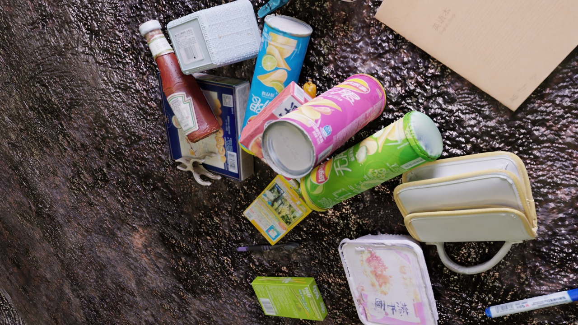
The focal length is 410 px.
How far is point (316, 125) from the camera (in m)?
0.49
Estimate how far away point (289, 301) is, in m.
0.84
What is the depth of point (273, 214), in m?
0.75
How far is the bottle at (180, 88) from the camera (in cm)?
68.6
